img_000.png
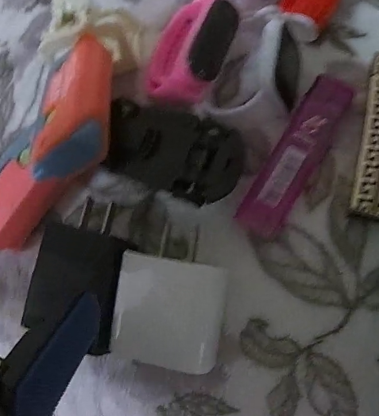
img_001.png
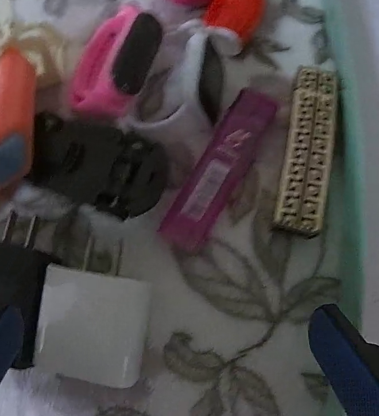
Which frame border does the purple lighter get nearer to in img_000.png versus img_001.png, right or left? Right
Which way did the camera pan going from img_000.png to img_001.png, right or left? Right
